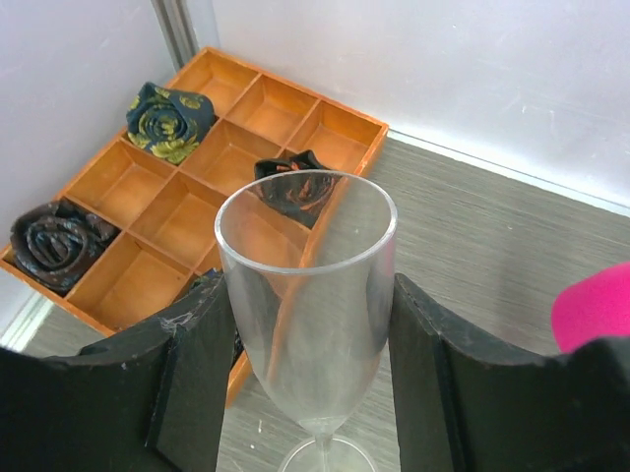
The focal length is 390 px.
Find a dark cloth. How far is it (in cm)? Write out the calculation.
Position in the image: (57, 240)
Edges: (23, 215), (91, 266)
Size in the image = sqrt((91 - 23)^2 + (266 - 215)^2) = 85 px
True size: about 8.2 cm
Distance from the camera = focal length * true size / size in the image = 390 * 8.2 / 85 = 37.6 cm
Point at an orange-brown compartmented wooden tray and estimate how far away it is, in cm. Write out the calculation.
Position in the image: (162, 206)
Edges: (77, 318), (306, 89)
Size in the image = sqrt((306 - 77)^2 + (318 - 89)^2) = 324 px
True size: about 34.6 cm
Distance from the camera = focal length * true size / size in the image = 390 * 34.6 / 324 = 41.6 cm
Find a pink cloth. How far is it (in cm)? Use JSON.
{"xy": [592, 310], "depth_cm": 27.4}
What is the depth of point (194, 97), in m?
0.425
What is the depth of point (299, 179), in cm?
14.2
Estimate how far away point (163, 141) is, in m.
0.407
